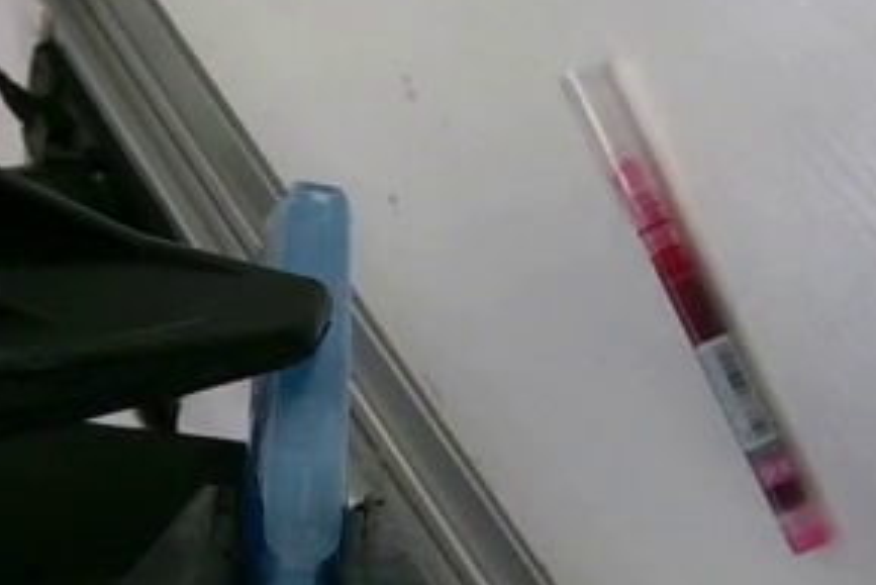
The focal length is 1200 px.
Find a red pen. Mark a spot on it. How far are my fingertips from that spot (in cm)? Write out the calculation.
Where the fingertips would meet: at (294, 514), depth ≈ 14.9 cm
Red pen: at (595, 89), depth ≈ 32.7 cm
Forward = object depth - fingertip depth = 32.7 - 14.9 = 17.8 cm
Right of the fingertips ≈ 7.6 cm
Down from the fingertips ≈ -9.4 cm
Distance = √(forward² + right² + down²) = √(17.8² + 7.6² + (-9.4)²) = 21.5 cm
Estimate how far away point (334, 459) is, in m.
0.143
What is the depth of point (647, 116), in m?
0.315
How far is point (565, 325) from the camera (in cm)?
35.9
